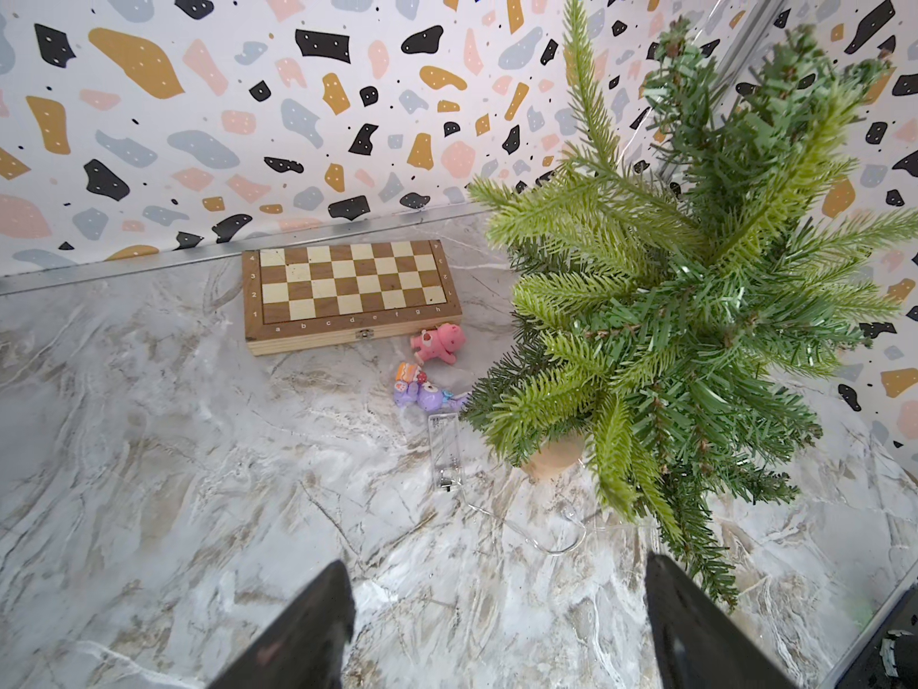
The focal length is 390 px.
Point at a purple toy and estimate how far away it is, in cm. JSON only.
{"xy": [423, 393], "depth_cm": 42.9}
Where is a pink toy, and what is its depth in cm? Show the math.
Pixel: (437, 341)
Edges: (416, 354), (465, 338)
Size in pixels = √((465 - 416)² + (354 - 338)²) = 52 px
Real size ≈ 6.2 cm
Distance from the camera = focal length × real size / size in pixels = 390 × 6.2 / 52 = 46.5 cm
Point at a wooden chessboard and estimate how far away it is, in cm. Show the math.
Pixel: (351, 293)
Edges: (342, 244), (356, 339)
Size in pixels = √((356 - 342)² + (339 - 244)²) = 96 px
Real size ≈ 12.2 cm
Distance from the camera = focal length × real size / size in pixels = 390 × 12.2 / 96 = 49.6 cm
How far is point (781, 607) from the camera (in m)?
0.446
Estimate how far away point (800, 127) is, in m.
0.141
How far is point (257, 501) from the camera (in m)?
0.368
